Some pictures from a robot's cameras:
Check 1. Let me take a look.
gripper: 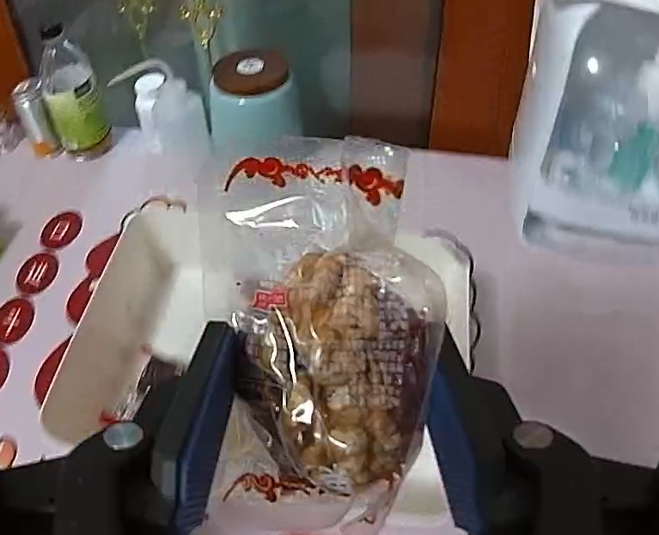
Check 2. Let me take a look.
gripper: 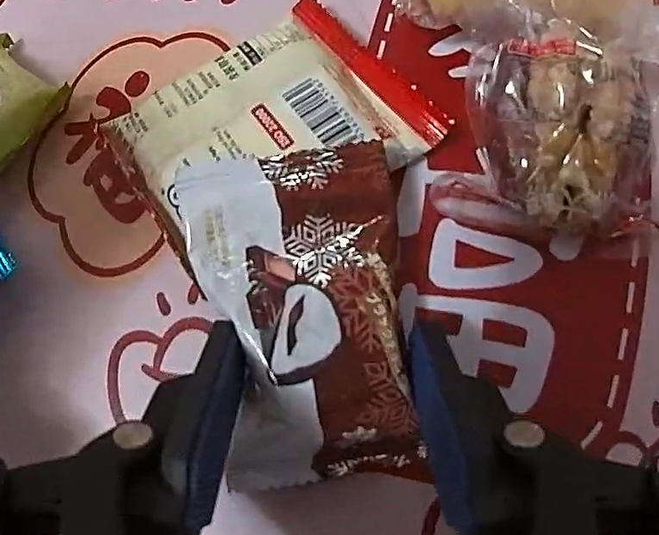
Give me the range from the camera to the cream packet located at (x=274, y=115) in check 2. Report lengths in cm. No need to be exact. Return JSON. {"value_cm": 14}
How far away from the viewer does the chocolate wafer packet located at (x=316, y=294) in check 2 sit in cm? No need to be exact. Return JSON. {"value_cm": 12}
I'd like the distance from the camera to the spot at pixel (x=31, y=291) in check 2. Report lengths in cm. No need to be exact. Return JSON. {"value_cm": 15}
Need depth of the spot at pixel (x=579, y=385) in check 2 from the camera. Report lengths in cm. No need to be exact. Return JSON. {"value_cm": 12}
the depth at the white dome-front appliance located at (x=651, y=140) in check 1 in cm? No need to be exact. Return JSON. {"value_cm": 42}
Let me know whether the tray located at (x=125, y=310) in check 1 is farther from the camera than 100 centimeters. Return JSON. {"value": false}
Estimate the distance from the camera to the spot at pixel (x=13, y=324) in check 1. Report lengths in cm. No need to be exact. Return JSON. {"value_cm": 50}
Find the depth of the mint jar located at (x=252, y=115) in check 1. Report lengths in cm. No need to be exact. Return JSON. {"value_cm": 55}
